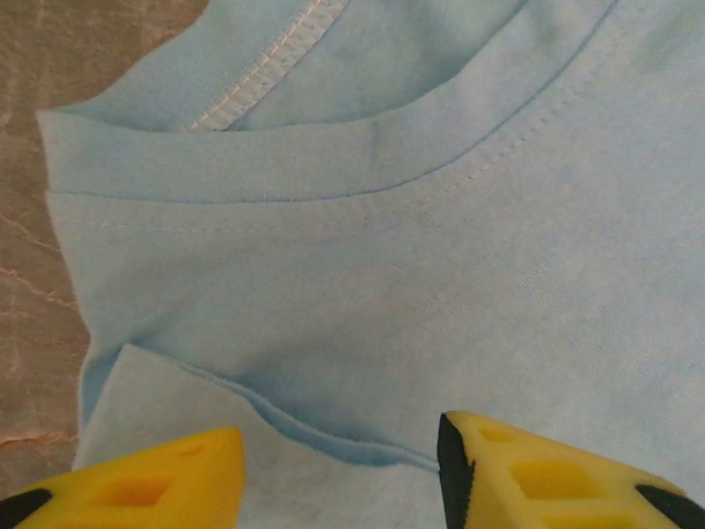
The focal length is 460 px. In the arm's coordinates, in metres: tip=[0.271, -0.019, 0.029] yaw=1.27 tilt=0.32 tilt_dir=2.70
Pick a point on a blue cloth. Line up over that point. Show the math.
Blue cloth: at (351, 215)
Where the gripper would land: (336, 398)
Offset right in the picture ≈ 0.005 m
Offset up in the picture ≈ 0.045 m
Picture right, in the arm's axes = (cos(yaw), sin(yaw)) = (cos(1.27), sin(1.27)) = (0.296, 0.955)
Picture up, in the arm's axes = (-sin(yaw), cos(yaw)) = (-0.955, 0.296)
Move = offset right × picture right + offset up × picture up = 0.005 × (0.296, 0.955) + 0.045 × (-0.955, 0.296) = (-0.041, 0.018) m
New position = tip + move = (0.271, -0.019) + (-0.041, 0.018) = (0.230, -0.001) m
Distance to move = √((-0.041)² + 0.018²) = 0.045 m
Lined up before moving (within 0.02 m)? 0.045 ≥ 0.02, so no
